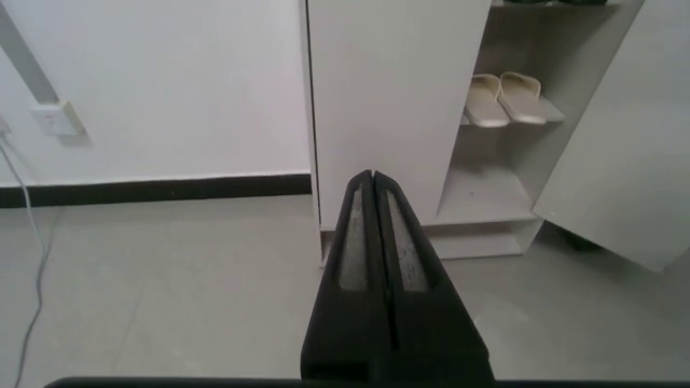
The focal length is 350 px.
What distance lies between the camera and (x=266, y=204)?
970 mm

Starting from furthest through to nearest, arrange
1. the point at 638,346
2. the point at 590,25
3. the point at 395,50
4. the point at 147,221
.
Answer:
the point at 147,221 → the point at 638,346 → the point at 590,25 → the point at 395,50

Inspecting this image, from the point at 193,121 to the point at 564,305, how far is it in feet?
3.091

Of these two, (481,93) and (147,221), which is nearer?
(481,93)

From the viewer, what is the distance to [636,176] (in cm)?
59.7

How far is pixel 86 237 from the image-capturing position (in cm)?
88.9

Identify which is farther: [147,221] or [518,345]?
[147,221]

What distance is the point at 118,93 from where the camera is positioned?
0.772m

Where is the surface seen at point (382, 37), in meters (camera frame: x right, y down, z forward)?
(0.050, -0.216, 0.474)

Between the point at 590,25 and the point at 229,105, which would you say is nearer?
the point at 590,25

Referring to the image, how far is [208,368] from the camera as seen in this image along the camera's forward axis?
67.7cm

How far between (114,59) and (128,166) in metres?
0.281

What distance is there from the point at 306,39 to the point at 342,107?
114mm

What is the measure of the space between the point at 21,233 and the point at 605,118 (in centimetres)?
132.0

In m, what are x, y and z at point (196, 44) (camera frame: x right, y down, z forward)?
(-0.301, -0.314, 0.718)

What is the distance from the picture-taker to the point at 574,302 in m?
0.787

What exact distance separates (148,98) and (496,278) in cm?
89.2

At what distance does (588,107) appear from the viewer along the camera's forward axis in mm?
591

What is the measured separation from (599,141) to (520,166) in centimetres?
23.3

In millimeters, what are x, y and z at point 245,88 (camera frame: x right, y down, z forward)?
(-222, -245, 790)

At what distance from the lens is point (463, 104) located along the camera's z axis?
1.833 ft

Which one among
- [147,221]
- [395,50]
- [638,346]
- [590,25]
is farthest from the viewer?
[147,221]

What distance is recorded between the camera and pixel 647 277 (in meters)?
0.833
